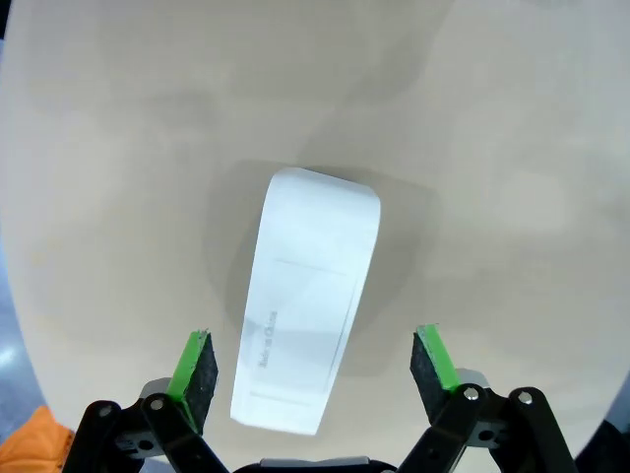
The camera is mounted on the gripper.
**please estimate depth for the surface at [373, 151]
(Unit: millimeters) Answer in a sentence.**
Seen from the camera, the surface at [373, 151] lies at a depth of 202 millimeters.

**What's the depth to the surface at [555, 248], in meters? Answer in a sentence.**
The surface at [555, 248] sits 0.212 meters from the camera.

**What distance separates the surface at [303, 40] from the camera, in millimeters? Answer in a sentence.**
From the lens, the surface at [303, 40] is about 185 millimeters away.

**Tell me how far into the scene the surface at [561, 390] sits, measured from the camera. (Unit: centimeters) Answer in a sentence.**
From where the picture was taken, the surface at [561, 390] is about 24.7 centimeters away.

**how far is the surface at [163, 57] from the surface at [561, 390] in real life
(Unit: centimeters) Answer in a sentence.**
The estimated distance from the surface at [163, 57] to the surface at [561, 390] is 40.8 centimeters.

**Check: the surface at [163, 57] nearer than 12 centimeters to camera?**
No

